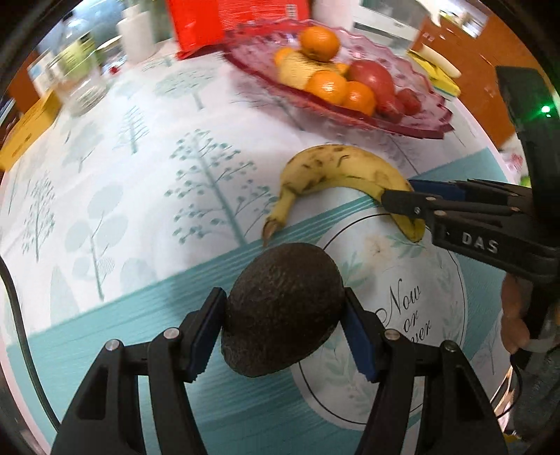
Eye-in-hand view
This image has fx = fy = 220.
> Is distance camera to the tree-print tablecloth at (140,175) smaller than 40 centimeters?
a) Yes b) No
a)
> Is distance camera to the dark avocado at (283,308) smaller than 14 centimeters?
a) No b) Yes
b)
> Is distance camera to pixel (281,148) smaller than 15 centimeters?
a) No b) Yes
a)
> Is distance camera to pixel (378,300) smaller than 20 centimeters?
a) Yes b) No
a)
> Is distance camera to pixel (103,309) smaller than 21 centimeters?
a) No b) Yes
b)
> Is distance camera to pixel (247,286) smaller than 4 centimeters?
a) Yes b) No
b)
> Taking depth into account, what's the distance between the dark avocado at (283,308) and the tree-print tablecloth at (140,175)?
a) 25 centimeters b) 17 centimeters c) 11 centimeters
b)
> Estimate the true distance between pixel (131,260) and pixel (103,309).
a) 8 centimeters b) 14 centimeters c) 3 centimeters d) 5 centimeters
d)
